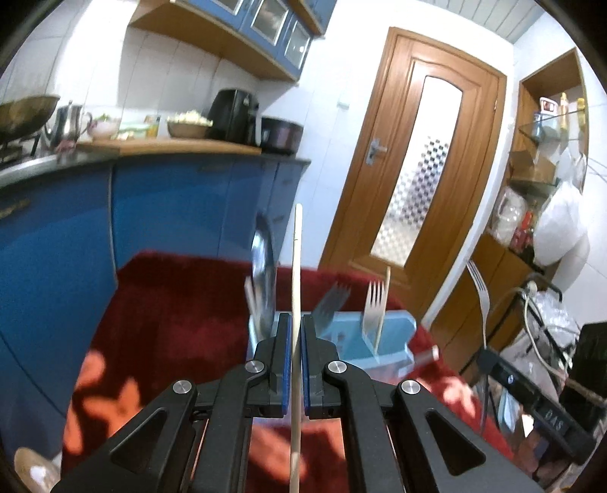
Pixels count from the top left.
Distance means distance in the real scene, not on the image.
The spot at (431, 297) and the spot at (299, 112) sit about 155 cm from each other.
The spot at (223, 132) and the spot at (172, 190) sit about 53 cm from each other.
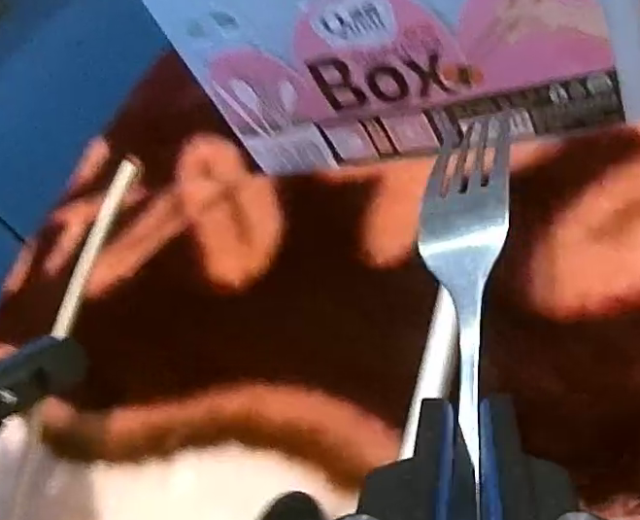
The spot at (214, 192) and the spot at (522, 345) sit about 18 cm from each other.
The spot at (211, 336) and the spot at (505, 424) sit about 14 cm from each other.
